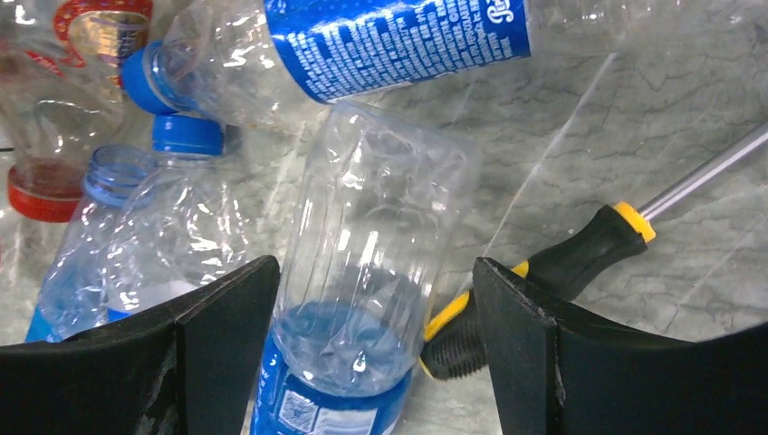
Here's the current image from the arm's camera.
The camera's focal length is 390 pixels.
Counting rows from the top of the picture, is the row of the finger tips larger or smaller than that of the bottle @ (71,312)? Smaller
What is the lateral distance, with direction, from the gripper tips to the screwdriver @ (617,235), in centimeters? Right by 8.6 cm
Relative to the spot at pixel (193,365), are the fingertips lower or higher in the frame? Higher
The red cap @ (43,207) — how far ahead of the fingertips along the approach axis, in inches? Around 2.2 in
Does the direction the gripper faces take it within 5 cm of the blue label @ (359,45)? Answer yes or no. No
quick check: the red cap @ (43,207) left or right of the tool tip Left
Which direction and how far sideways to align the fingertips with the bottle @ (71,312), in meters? Left by 0.169 m
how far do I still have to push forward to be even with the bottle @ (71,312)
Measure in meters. Around 0.014 m
